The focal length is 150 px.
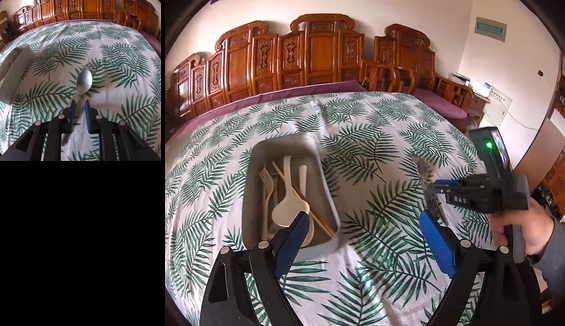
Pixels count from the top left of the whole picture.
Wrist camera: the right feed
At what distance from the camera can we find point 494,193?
0.14m

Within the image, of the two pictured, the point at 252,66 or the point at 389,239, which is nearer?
the point at 389,239

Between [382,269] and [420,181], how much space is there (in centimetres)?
18.3

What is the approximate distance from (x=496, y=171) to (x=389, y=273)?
18.3 centimetres

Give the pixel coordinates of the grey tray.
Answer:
[322, 180]

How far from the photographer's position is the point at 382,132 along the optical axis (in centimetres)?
39.7

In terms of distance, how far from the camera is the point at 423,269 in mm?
171

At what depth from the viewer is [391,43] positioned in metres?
1.01

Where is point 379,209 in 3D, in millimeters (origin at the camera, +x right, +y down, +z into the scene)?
(24, 61, 237)

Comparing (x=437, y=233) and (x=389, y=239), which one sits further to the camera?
(x=389, y=239)

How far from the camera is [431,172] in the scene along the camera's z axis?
12.35 inches

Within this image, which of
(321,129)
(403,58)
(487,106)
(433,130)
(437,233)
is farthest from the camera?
(487,106)

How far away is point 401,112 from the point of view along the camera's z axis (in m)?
0.51

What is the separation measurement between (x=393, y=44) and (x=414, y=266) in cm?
153.5

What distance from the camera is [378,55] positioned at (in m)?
1.06

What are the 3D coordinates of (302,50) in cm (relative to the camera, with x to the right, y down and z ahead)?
(-47.7, -91.2, 83.2)

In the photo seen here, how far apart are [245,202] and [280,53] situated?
1.21m

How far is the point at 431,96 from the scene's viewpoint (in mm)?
1148
